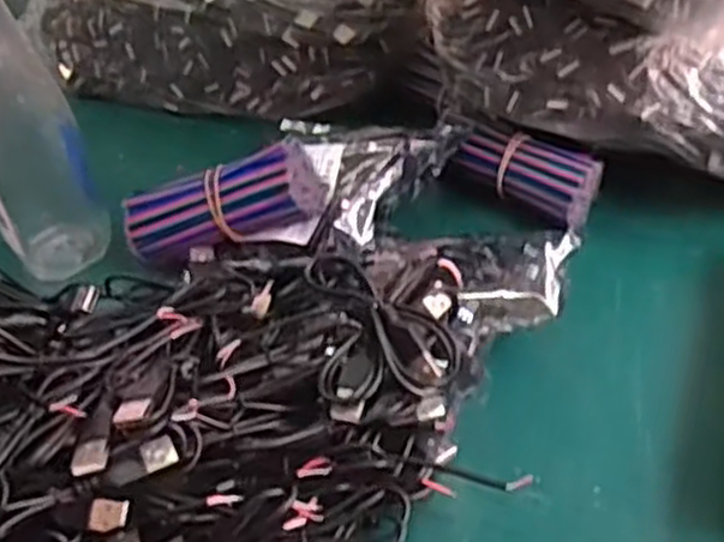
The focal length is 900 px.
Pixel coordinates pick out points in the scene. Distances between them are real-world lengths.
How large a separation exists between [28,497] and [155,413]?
5.3 cm

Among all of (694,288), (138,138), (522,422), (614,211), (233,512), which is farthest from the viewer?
(138,138)

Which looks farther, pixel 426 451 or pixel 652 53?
pixel 652 53

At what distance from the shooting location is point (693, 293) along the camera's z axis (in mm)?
446

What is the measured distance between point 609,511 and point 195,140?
0.366 m

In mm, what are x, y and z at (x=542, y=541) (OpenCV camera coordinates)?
(70, 105, 360)

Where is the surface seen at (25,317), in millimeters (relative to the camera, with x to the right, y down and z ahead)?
(-169, 23, 449)

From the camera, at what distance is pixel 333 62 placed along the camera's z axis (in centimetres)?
56.9

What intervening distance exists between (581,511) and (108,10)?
446mm

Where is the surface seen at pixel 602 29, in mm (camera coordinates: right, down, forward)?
(123, -124, 455)

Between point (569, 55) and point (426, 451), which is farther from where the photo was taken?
point (569, 55)

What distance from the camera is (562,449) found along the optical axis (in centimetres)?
39.1

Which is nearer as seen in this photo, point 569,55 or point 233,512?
point 233,512

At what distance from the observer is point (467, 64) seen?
1.577 feet

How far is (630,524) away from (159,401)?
19.0 centimetres

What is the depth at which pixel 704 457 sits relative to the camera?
380mm

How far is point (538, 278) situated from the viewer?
42.7 centimetres

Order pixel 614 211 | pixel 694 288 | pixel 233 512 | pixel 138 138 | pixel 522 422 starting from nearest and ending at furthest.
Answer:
pixel 233 512, pixel 522 422, pixel 694 288, pixel 614 211, pixel 138 138

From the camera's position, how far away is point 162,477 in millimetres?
348

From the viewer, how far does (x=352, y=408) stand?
364mm

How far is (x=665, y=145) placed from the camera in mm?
455

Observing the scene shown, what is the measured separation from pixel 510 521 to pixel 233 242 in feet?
0.674

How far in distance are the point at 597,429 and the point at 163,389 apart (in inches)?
7.33
